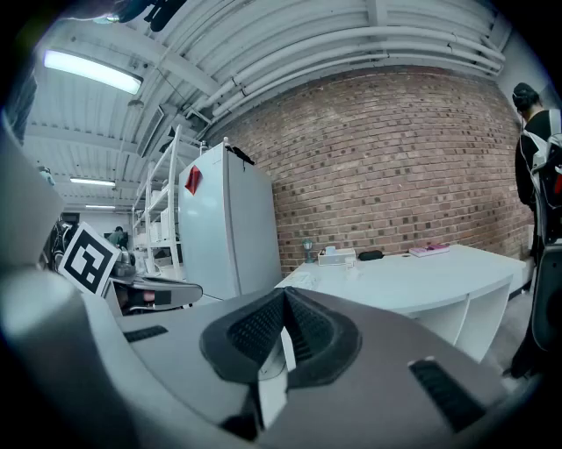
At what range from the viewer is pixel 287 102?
1117 mm

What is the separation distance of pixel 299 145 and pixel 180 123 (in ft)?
5.277

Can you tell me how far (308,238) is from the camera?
104.9 centimetres

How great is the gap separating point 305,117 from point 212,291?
1568 mm

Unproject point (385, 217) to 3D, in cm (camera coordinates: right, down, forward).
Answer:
(70.7, -3.5, 81.0)

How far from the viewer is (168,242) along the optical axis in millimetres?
784

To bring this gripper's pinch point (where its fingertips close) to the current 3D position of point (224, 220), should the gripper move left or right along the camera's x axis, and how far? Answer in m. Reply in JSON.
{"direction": "left", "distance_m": 0.283}

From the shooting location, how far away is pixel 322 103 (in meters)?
0.968

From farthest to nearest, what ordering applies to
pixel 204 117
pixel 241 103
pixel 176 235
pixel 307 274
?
pixel 204 117 → pixel 241 103 → pixel 176 235 → pixel 307 274

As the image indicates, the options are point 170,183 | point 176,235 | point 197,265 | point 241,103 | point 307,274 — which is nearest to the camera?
point 307,274

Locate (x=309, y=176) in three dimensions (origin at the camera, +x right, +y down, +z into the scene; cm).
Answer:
(20.1, -37.8, 104.1)

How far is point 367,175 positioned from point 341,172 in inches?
7.81

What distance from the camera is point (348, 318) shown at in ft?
0.190

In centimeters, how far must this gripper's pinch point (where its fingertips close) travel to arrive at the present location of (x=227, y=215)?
58.9

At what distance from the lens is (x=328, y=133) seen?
3.159ft

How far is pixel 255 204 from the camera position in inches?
33.96

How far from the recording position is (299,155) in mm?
1076

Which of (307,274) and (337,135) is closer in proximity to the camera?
(307,274)

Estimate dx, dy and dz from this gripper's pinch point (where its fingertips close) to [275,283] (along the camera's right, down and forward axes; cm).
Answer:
(-6.6, 41.1, 84.8)

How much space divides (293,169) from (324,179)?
0.928 feet

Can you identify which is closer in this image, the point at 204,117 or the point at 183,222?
the point at 183,222

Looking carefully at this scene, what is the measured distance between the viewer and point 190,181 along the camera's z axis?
0.697 m

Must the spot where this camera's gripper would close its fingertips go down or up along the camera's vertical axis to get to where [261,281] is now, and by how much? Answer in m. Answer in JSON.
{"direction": "down", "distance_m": 0.323}

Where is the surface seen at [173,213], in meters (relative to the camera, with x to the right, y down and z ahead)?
(-0.796, -0.067, 0.784)

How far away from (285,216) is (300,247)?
11.63 inches

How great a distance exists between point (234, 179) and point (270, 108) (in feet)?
3.803
